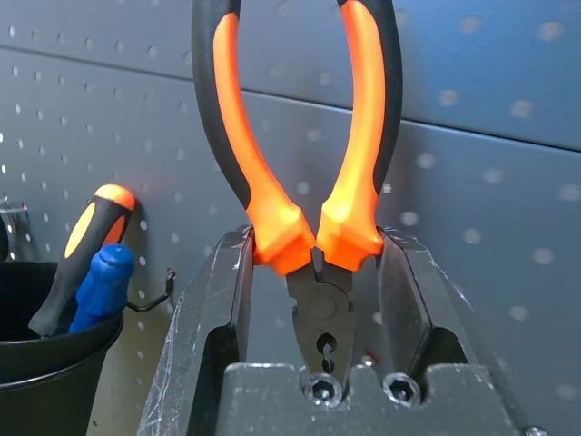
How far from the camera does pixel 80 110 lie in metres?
0.23

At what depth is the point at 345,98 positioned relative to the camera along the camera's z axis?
0.15 meters

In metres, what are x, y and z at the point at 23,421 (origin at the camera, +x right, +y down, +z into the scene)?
(-0.110, 0.086, 0.149)

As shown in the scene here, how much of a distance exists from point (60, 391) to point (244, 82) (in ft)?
0.53

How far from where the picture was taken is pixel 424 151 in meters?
0.14

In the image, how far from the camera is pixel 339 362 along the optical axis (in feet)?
0.47

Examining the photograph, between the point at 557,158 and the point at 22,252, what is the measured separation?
0.34 metres

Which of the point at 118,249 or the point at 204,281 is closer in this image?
the point at 204,281

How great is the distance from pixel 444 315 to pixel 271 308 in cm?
11.3

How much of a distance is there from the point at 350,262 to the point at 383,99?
2.29 inches

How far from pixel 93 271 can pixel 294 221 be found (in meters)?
0.10

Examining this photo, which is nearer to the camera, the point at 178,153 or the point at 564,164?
the point at 564,164

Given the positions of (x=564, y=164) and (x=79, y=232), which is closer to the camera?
(x=564, y=164)

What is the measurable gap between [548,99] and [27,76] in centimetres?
29.8

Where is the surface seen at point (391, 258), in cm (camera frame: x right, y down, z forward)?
(3.7, 1.4, 12.3)

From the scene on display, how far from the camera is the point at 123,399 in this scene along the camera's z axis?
27.3 centimetres

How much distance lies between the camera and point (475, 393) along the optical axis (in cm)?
6.8

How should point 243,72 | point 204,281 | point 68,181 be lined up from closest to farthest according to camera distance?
point 204,281
point 243,72
point 68,181

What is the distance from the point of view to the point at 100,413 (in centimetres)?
29.3

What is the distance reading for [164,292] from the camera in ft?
0.75

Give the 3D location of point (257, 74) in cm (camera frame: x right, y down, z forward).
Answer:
(-1.3, -6.8, 16.9)

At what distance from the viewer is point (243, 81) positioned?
6.80 inches

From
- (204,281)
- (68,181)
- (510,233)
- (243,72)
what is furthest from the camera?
(68,181)
